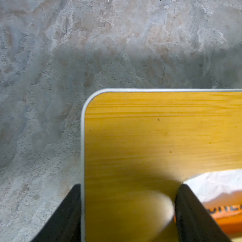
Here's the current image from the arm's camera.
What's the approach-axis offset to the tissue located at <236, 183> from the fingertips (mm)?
about 6 millimetres
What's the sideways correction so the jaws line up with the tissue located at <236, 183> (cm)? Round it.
right: 7 centimetres
